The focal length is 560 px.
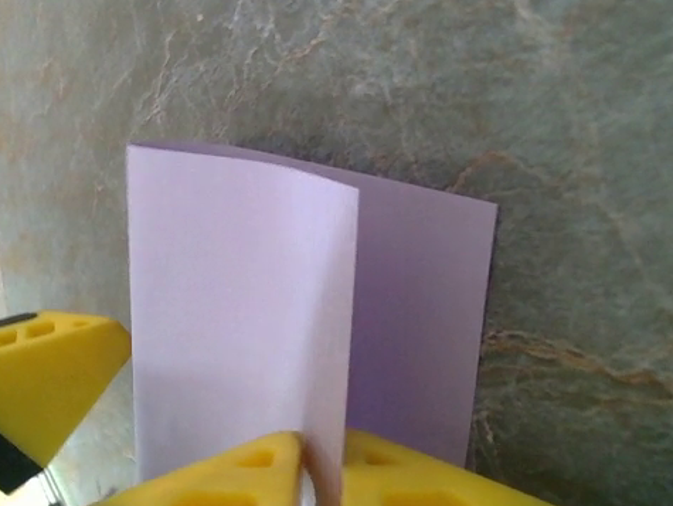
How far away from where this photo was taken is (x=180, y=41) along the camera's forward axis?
15.4 centimetres

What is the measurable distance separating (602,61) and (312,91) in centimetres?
5.8

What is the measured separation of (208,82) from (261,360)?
77 mm

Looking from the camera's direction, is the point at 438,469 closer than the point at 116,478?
Yes

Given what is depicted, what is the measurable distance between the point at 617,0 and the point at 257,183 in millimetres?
67

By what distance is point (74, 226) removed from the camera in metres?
0.290

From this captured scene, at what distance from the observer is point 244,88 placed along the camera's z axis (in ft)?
0.428

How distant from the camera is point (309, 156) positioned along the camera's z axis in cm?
11.3

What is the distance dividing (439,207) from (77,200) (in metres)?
0.243

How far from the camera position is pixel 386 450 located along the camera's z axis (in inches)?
3.25

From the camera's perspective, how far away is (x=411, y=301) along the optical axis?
8.8 cm

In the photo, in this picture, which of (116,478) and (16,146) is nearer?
(116,478)

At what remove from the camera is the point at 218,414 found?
0.412 ft

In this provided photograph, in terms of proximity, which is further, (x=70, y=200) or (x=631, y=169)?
(x=70, y=200)

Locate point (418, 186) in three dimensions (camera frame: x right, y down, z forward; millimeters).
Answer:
(13, -11, 91)

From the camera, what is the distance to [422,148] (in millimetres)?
89

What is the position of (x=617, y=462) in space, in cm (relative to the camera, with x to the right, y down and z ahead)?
(3.6, 2.7, 7.1)

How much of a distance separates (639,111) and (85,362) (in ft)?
0.637

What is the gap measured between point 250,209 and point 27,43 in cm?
29.4

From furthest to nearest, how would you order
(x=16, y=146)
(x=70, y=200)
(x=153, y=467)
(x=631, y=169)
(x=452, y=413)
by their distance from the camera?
(x=16, y=146) > (x=70, y=200) > (x=153, y=467) > (x=452, y=413) > (x=631, y=169)

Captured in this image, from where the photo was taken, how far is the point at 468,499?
7.1 centimetres

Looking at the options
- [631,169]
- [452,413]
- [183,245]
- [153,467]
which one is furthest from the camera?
[153,467]

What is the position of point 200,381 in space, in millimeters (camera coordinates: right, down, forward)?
(-32, 30, 129)
